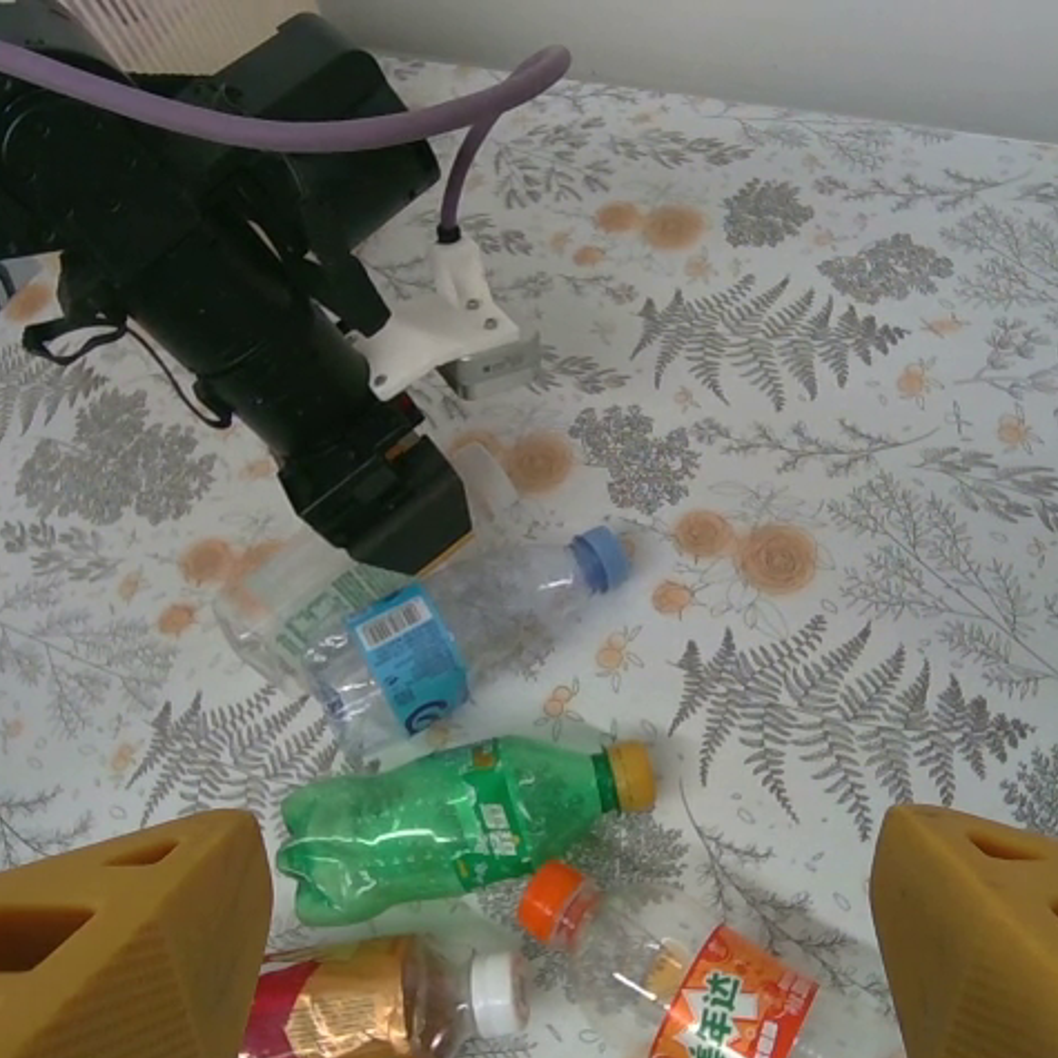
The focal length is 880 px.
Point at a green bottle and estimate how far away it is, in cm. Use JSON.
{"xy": [466, 818], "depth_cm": 36.0}
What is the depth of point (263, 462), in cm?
55.3
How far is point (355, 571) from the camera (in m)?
0.417
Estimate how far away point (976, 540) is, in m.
0.429
